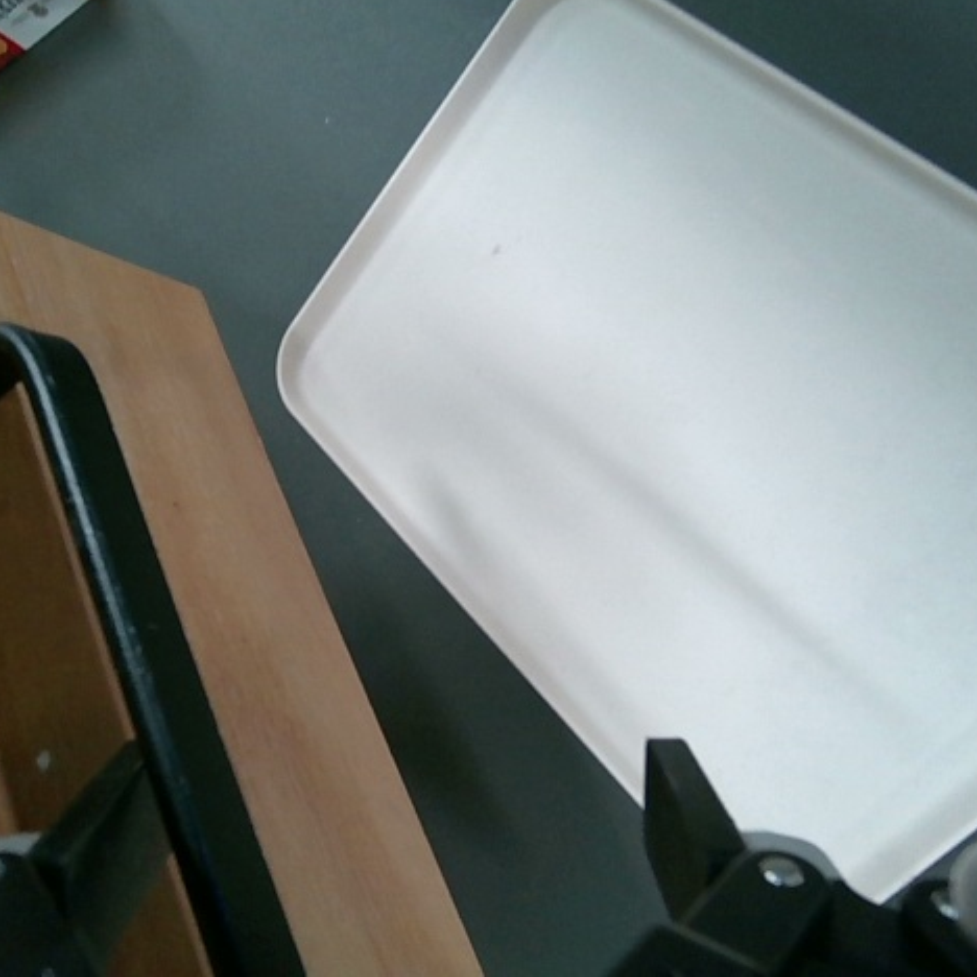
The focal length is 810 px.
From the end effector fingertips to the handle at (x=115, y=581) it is 62 millimeters.
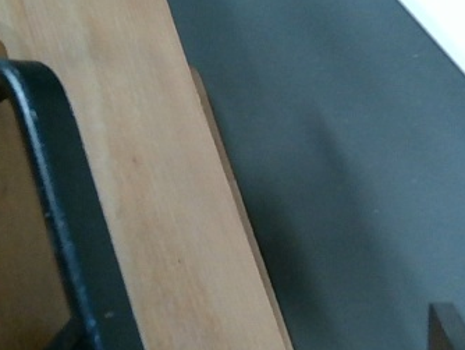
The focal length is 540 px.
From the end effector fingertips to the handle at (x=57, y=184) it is 68 millimeters.
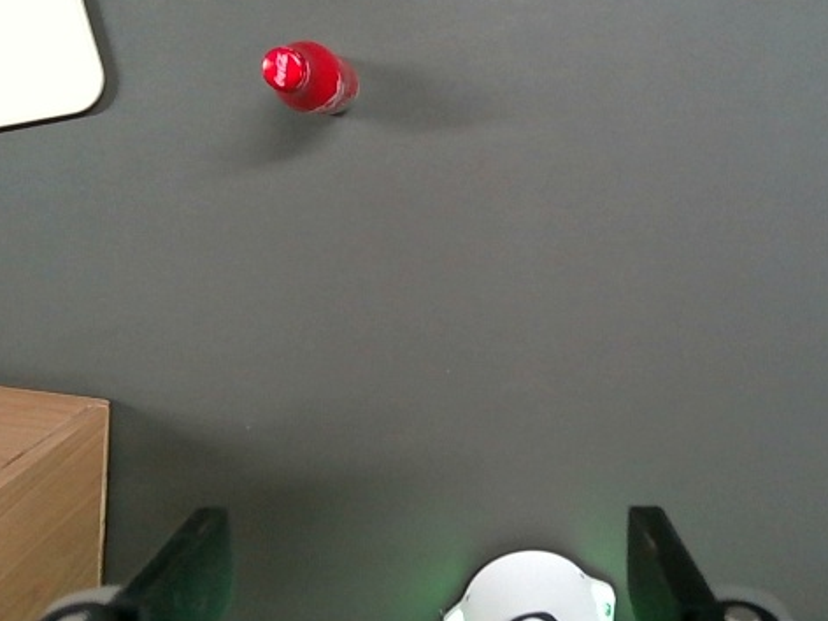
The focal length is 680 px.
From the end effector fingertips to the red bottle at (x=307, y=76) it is 374 millimeters.
